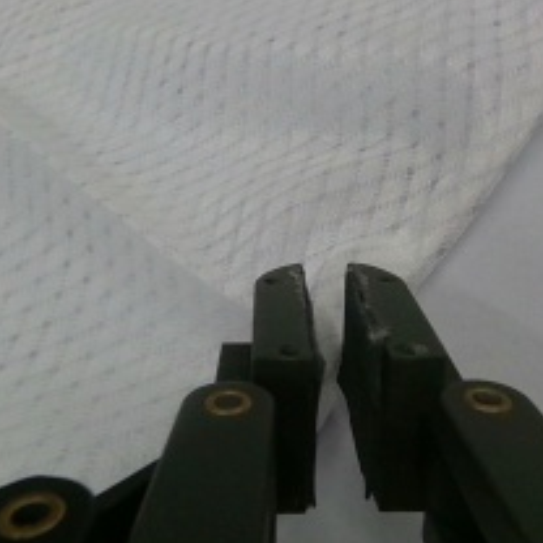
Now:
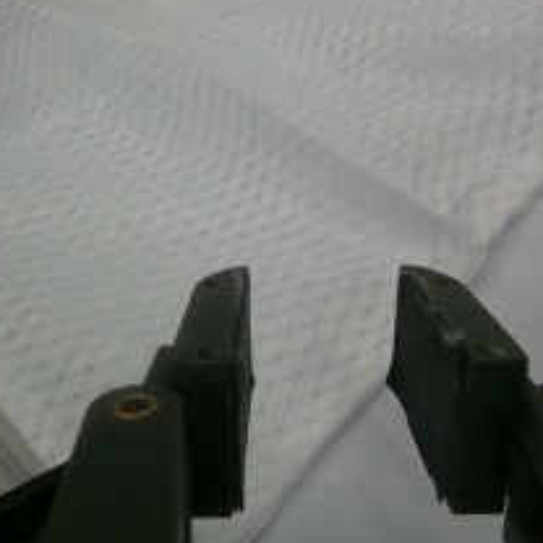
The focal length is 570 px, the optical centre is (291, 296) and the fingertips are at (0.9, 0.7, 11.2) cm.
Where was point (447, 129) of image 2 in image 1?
[299, 198]
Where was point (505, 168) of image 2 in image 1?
[365, 254]
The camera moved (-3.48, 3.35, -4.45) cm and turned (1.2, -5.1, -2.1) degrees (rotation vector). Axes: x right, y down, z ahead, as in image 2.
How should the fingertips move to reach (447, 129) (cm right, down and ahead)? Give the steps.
In image 1: (299, 198)
Lens distortion: small
Corrected for the turn = (299, 198) rotated by (-1.2, 5.1, 2.1) degrees = (353, 211)
Disparity in x = 353 - 447 = -94 px
Pixels from centre = 353 - 291 = 62 px
Depth = (focal length * move right - pixels from centre * move ahead) / disparity = (570 * (-3.48) - 62 * (-4.45)) / (-94) = (-1983.6 - (-275.9)) / (-94) = -1707.7 / (-94) = 18.2 cm
Right of the camera = (x - centre x) * depth / focal length = (447 - 291) * 18.2 / 570 = 5.0 cm
Down from the camera = (y - centre y) * depth / focal length = (129 - 296) * 18.2 / 570 = -5.3 cm
Offset = (right, down, depth) - fingertips = (5.0, -5.3, 18.2) - (0.9, 0.7, 11.2) = (4.1, -6.0, 7.0) cm
Would the fingertips close on that exact spot? no
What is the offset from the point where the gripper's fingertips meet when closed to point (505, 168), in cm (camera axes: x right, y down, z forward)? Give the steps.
In image 1: (365, 254)
Lens distortion: small
Corrected for the turn = (365, 254) rotated by (-1.2, 5.1, 2.1) degrees = (418, 269)
Disparity in y = 269 - 168 = 101 px
Pixels from centre = 269 - 296 = -27 px
Depth = (focal length * move down - pixels from centre * move ahead) / disparity = (570 * 3.35 - (-27) * (-4.45)) / 101 = (1909.5 - 120.15) / 101 = 1789.35 / 101 = 17.7 cm
Right of the camera = (x - centre x) * depth / focal length = (505 - 291) * 17.7 / 570 = 6.6 cm
Down from the camera = (y - centre y) * depth / focal length = (168 - 296) * 17.7 / 570 = -4.0 cm
Offset = (right, down, depth) - fingertips = (6.6, -4.0, 17.7) - (0.9, 0.7, 11.2) = (5.7, -4.7, 6.5) cm
Would the fingertips close on that exact spot? no
